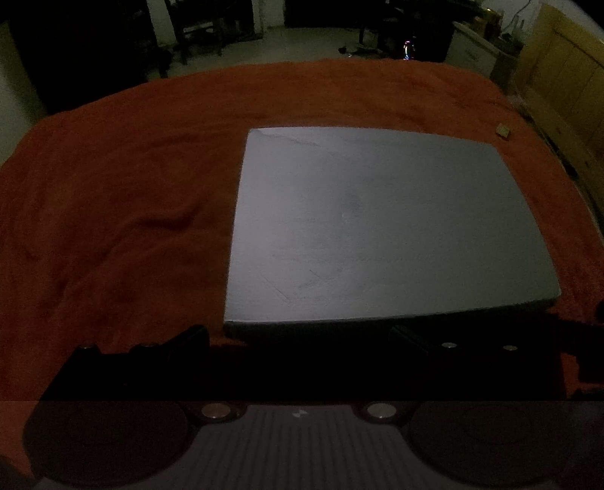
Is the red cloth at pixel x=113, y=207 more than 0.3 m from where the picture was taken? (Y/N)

Y

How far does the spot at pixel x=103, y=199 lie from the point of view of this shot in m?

0.46 m

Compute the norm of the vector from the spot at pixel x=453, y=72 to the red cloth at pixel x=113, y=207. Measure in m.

1.14 m

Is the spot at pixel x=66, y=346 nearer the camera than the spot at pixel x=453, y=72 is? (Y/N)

Y

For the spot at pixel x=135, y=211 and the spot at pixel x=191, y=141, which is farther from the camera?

The spot at pixel x=191, y=141

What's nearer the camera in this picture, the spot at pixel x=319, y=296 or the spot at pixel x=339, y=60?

The spot at pixel x=319, y=296

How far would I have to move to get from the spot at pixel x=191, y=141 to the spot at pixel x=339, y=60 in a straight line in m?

0.58 m

